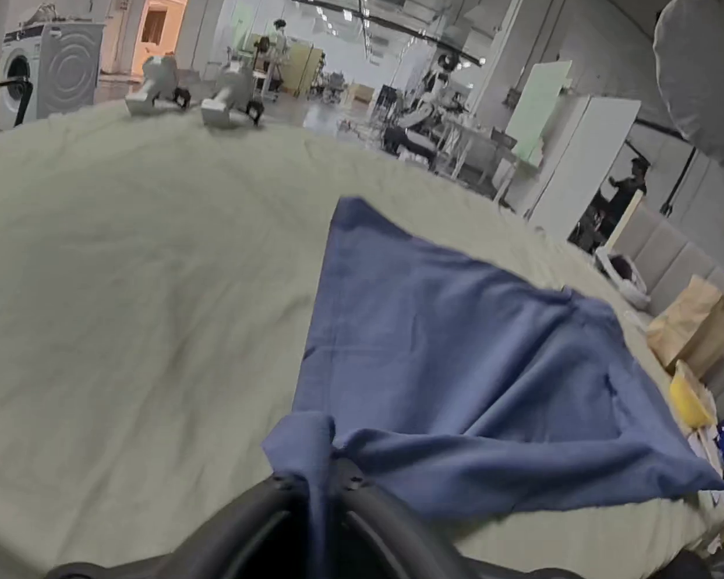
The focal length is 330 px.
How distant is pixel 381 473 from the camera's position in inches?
6.01

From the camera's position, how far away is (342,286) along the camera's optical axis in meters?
0.303

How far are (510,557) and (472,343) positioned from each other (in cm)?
19.4

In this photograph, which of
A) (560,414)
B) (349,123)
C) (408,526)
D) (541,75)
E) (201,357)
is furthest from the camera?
(349,123)

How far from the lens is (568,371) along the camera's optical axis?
0.335 m

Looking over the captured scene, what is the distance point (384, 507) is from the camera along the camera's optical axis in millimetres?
72

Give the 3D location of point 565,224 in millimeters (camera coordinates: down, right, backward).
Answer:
(-651, 1974, -2813)

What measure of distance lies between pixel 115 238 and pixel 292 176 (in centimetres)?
33.4

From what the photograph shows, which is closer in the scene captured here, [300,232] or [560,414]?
[560,414]

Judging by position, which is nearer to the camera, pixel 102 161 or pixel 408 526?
pixel 408 526

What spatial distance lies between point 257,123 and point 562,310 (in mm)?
878

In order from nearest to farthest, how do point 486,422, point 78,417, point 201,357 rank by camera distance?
point 78,417, point 201,357, point 486,422

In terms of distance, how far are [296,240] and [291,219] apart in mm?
52

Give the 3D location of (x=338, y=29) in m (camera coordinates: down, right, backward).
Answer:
(-5.477, -0.294, -5.620)

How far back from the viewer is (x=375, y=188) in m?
0.637

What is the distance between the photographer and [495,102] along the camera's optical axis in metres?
5.090

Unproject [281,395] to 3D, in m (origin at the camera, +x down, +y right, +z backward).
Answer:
(0.065, -0.049, -0.191)

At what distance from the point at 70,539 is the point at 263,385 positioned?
14.2 centimetres

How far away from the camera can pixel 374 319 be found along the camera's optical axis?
28.1 centimetres

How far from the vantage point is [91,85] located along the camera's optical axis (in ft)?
5.116

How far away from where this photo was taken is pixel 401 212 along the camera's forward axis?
0.566m

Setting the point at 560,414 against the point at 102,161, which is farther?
the point at 102,161

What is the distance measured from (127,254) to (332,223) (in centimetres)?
23.8
